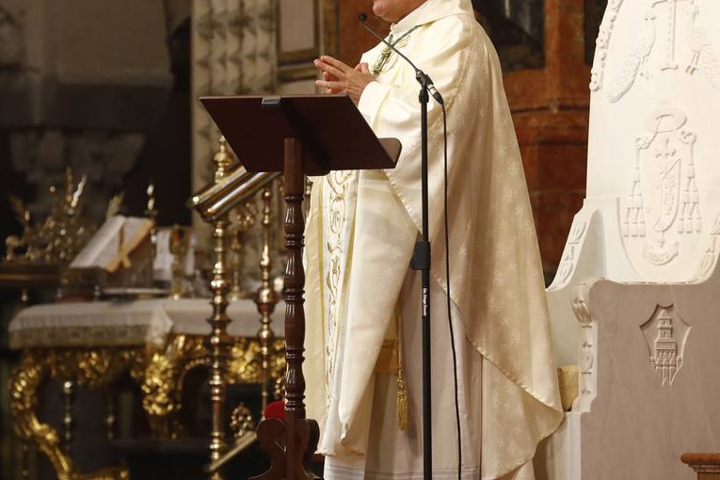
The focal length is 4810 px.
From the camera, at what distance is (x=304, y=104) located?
1229 centimetres

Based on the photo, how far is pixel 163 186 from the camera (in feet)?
127

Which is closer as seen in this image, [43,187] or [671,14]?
[671,14]

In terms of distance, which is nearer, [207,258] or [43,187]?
[207,258]

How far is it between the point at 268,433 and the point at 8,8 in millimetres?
16675

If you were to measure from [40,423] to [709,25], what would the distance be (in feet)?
27.1

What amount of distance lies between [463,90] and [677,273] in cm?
114

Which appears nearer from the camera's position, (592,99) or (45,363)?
(592,99)

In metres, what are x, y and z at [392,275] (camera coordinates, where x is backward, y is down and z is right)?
(-13.73, 0.10, 0.09)

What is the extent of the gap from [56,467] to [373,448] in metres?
8.16

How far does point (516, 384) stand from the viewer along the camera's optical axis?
13893 millimetres

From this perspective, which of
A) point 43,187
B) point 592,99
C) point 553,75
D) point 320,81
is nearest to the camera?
point 320,81

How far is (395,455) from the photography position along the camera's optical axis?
13.7 meters

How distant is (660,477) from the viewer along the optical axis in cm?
1419

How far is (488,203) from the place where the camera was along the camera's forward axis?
14142 mm

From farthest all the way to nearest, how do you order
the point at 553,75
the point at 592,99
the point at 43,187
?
1. the point at 43,187
2. the point at 553,75
3. the point at 592,99

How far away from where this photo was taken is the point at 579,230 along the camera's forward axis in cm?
1542

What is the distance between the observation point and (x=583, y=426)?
1395 centimetres

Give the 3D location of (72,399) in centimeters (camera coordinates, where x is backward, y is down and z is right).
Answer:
(-2318, 77, -138)

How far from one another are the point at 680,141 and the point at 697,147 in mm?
119

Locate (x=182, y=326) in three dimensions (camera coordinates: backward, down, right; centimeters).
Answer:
(-2048, 37, -76)

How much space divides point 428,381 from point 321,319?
217 centimetres

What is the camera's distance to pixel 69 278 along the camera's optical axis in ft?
73.4
